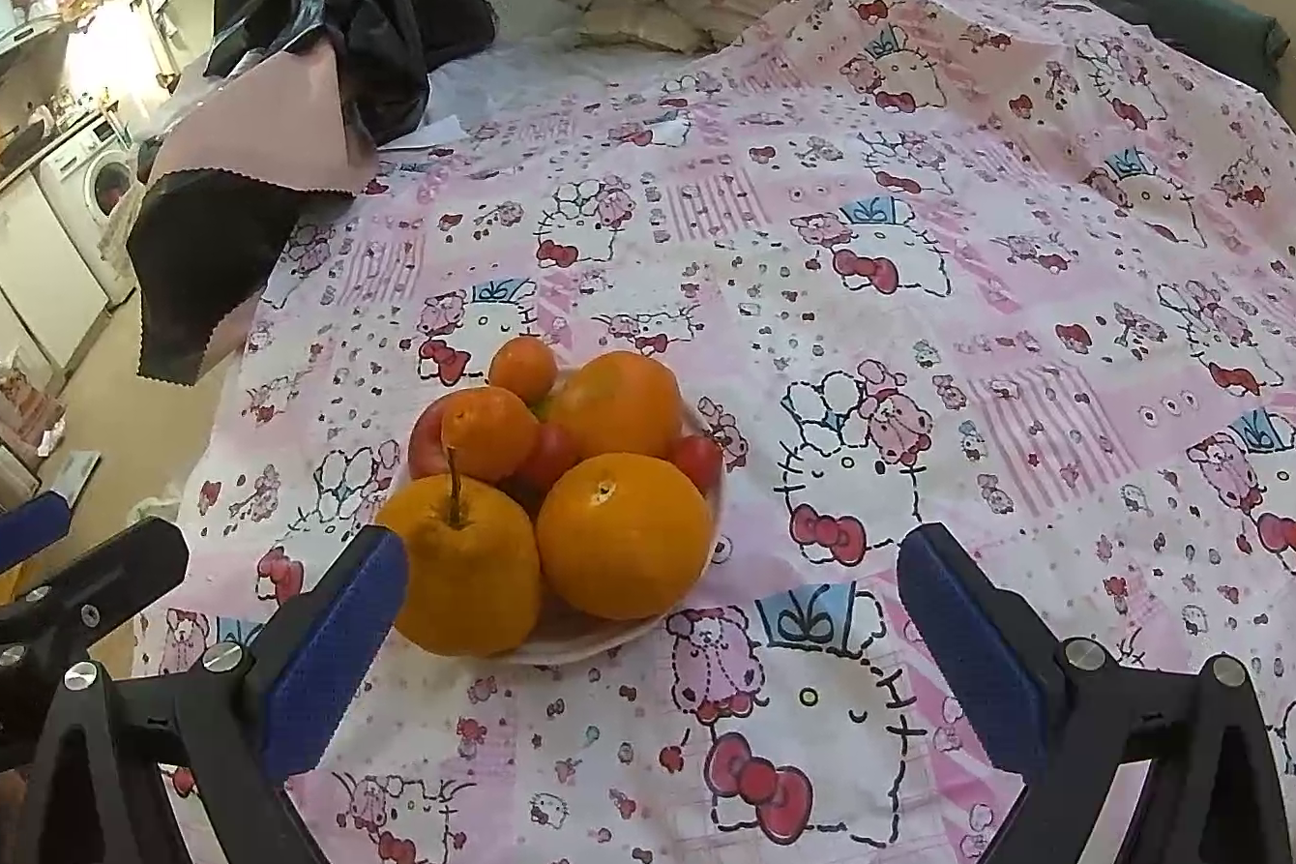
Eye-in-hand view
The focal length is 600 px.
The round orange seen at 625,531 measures 7.6 centimetres across.
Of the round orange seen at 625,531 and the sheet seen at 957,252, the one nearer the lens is the round orange.
